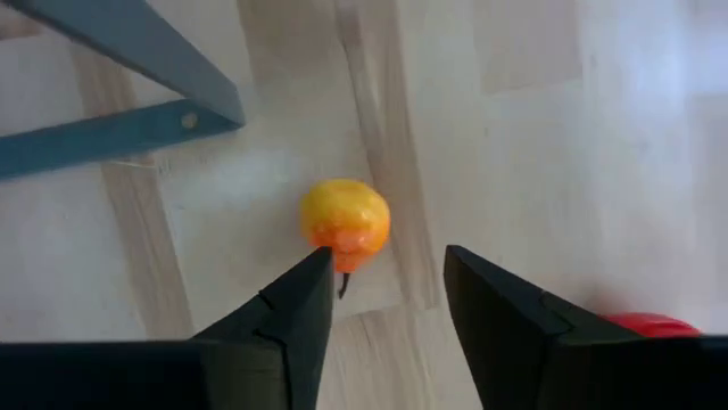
**Could you tell me how far to the left or right the small yellow-orange fruit at (345, 219) is from the fingers? Reply in plain English.**
Close to 1.7 centimetres to the left.

**Camera distance of the small yellow-orange fruit at (345, 219)? Reply in plain English.**
Approximately 13.0 centimetres.

**How far up or down in the gripper frame must the TCP shift to be aligned with the small yellow-orange fruit at (345, 219)? Reply in plain English.**
0.5 centimetres up in the wrist view.

